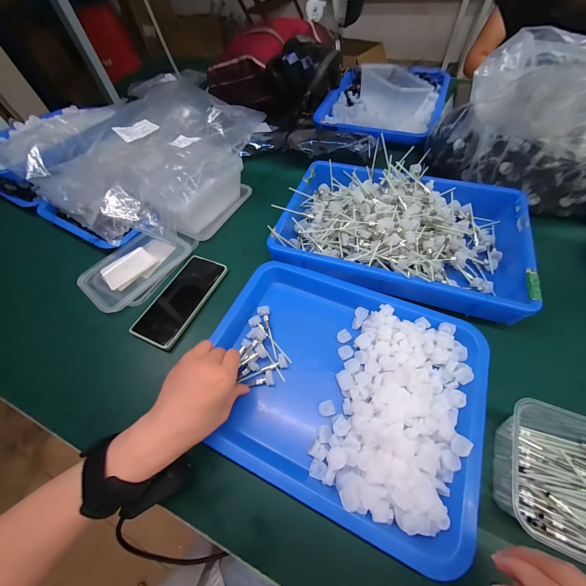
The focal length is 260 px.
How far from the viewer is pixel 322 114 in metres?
0.680

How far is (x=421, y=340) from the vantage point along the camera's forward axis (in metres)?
0.333

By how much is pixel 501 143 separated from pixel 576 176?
12.1cm

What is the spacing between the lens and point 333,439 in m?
0.290

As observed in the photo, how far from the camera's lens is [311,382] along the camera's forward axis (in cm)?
33.9

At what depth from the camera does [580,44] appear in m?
0.446

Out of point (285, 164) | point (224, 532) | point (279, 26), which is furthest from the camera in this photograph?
point (279, 26)

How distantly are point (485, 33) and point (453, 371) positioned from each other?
1.342m

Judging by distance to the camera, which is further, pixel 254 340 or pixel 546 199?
pixel 546 199

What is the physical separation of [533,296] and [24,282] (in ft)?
3.737

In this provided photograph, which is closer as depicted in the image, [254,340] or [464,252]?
[254,340]

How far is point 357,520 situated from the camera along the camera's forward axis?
0.240 meters

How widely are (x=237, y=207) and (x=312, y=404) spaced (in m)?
0.404

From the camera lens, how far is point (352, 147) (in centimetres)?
55.2

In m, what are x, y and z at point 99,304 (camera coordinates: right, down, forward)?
(-0.293, 0.018, 0.394)

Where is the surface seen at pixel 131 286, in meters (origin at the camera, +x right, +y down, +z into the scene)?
(-0.264, -0.010, 0.427)

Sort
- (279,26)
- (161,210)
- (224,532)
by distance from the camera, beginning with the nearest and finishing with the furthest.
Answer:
(224,532) → (161,210) → (279,26)

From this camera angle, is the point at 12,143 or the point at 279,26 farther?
the point at 279,26

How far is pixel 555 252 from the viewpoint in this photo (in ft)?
1.424

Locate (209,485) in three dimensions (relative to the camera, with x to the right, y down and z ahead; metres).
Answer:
(-0.091, 0.211, 0.285)

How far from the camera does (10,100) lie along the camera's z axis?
1.684 metres

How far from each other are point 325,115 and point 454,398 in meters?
0.715
